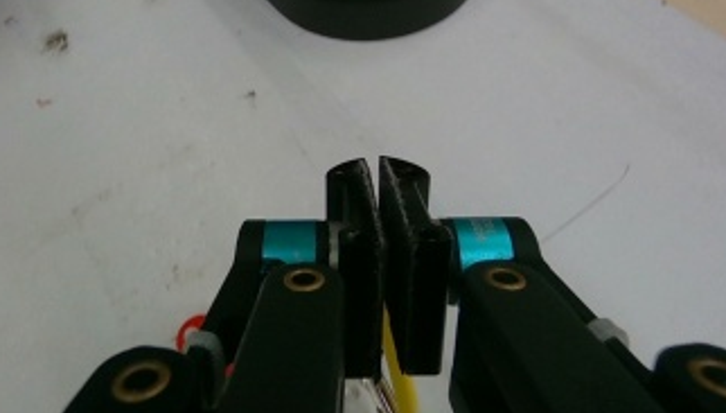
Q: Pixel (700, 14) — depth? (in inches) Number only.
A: 12.4
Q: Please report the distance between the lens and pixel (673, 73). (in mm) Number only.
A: 285
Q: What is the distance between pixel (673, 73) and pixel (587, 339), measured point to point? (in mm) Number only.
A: 283
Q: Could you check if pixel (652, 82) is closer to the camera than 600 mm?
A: yes
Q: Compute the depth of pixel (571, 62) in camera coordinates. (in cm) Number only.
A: 29.3
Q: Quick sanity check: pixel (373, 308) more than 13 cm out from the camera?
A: no
